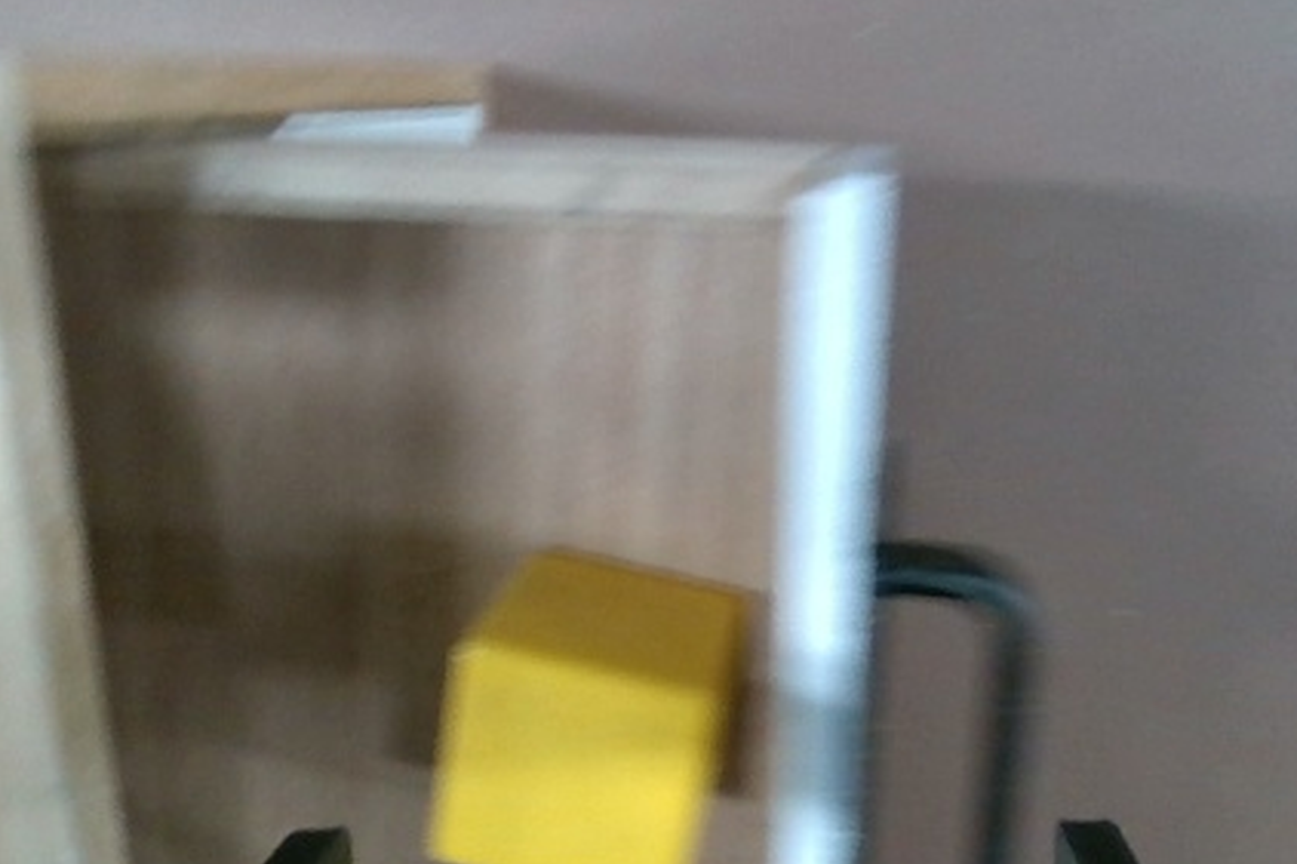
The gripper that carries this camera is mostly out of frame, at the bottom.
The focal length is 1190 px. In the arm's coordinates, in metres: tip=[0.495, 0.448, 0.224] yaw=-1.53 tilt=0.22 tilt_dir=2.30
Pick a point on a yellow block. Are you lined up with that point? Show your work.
Yellow block: pixel (597, 668)
Going straight down, the gripper lands at: (783, 636)
Error right in the picture ≈ -0.028 m
Error up in the picture ≈ 0.005 m (measured in the arm's xy plane; from this camera angle, the point appears below the landing spot)
Picture right, in the arm's axes = (cos(yaw), sin(yaw)) = (cos(-1.53), sin(-1.53)) = (0.041, -0.999)
Picture up, in the arm's axes = (-sin(yaw), cos(yaw)) = (0.999, 0.041)
Move = error right * picture right + error up * picture up = -0.028 * (0.041, -0.999) + 0.005 * (0.999, 0.041) = (0.004, 0.028) m
Goal = tip + move = (0.495, 0.448) + (0.004, 0.028) = (0.499, 0.476) m
Length of the move = sqrt(0.004^2 + 0.028^2) = 0.028 m
Lined up (within 0.02 m)? 0.028 >= 0.02, so no
